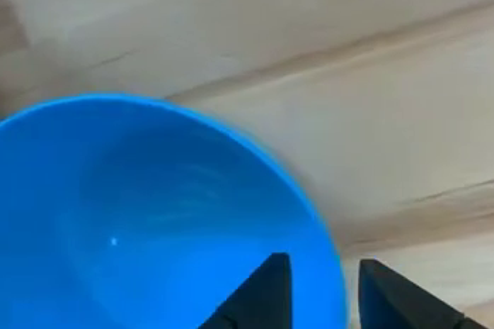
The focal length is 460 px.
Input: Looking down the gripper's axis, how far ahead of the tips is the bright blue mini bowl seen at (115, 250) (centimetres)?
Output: 5.6 cm
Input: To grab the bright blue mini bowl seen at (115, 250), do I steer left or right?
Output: left
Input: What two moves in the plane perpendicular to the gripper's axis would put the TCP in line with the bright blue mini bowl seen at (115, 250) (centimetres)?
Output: left by 7.4 cm and down by 2.1 cm
